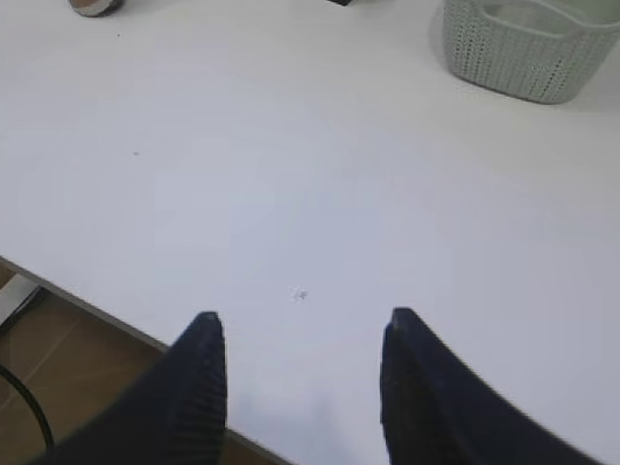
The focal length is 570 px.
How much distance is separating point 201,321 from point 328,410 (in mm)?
250

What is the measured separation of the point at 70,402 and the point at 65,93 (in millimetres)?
831

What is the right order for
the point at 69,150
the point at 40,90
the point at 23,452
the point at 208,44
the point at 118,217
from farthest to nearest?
the point at 23,452 → the point at 208,44 → the point at 40,90 → the point at 69,150 → the point at 118,217

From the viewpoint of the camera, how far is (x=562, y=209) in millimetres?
440

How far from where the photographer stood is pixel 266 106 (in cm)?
50.4

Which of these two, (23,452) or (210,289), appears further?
(23,452)

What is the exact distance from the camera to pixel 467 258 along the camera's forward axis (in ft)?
1.347

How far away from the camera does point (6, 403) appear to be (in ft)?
3.849

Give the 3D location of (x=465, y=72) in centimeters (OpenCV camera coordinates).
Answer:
(14.4, -14.8, 52.5)

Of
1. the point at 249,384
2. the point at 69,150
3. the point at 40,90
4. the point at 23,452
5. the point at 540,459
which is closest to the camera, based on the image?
the point at 540,459

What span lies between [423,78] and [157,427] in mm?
503

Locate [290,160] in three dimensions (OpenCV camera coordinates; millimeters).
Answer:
(-16, -59, 465)

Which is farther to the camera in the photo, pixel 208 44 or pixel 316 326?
pixel 208 44

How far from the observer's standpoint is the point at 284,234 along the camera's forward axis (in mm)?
420

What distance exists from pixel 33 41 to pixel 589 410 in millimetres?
565

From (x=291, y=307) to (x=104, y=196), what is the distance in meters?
0.174

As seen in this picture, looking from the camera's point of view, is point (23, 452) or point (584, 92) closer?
point (584, 92)

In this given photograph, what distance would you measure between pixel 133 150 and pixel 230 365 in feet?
0.682

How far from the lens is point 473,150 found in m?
0.476

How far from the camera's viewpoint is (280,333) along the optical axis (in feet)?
1.221

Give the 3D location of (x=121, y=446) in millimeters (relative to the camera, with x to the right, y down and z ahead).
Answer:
(-23, 27, 73)

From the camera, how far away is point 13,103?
1.642 ft

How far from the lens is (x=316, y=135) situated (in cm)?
48.3
